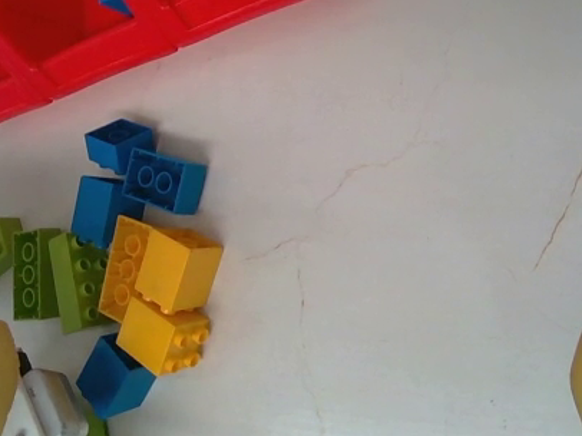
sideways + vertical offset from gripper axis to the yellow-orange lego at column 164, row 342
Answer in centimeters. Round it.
The alignment correction needed for the yellow-orange lego at column 164, row 342 in gripper coordinates is 7 cm to the left and 17 cm down.
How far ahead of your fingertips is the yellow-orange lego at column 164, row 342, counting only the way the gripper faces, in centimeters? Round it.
The yellow-orange lego at column 164, row 342: 16 cm.
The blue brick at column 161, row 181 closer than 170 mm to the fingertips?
No.
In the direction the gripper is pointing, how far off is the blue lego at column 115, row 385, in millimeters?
About 164 mm along the axis.
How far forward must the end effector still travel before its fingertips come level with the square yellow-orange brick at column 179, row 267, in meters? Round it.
Still 0.18 m.
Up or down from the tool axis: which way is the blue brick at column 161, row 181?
To aim directly at the blue brick at column 161, row 181, the end effector must shift, in its own frame, down.
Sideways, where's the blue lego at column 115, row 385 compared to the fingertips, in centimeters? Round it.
Around 10 cm to the left.
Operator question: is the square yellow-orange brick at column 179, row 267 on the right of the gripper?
No.
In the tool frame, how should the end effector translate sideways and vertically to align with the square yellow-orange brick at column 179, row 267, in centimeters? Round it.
Go 6 cm to the left and 13 cm down.
